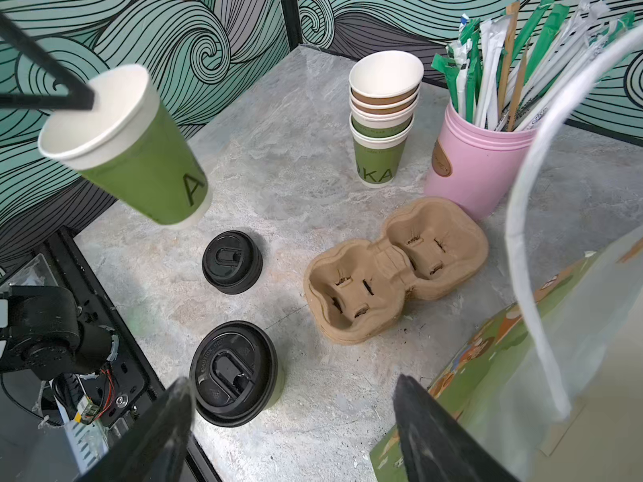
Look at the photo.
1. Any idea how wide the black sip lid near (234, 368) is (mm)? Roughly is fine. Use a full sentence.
Measured across, the black sip lid near (234, 368) comes to 83 millimeters.
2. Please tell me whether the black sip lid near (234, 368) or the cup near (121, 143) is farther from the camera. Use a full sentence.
Of the black sip lid near (234, 368) and the cup near (121, 143), the one farther from the camera is the black sip lid.
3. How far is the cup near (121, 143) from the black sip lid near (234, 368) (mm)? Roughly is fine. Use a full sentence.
The segment joining the cup near (121, 143) and the black sip lid near (234, 368) has a length of 197 millimeters.
